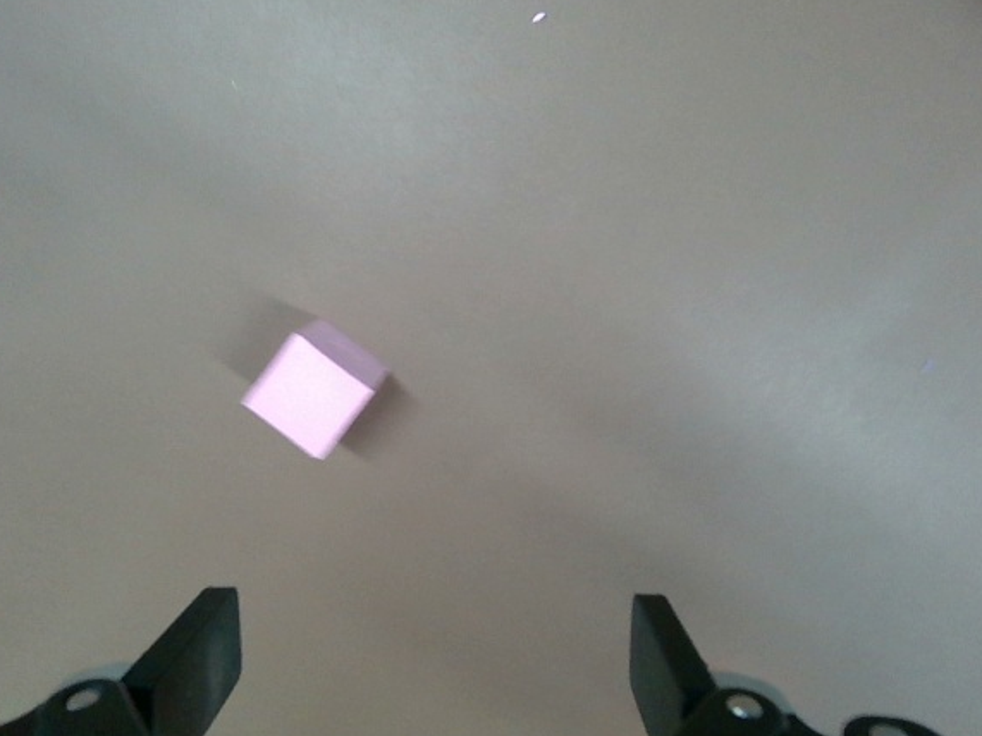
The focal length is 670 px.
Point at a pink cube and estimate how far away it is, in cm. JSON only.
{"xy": [310, 394], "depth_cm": 42.9}
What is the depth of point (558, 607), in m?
0.525
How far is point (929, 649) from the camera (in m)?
0.521
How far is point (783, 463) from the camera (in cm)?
49.3
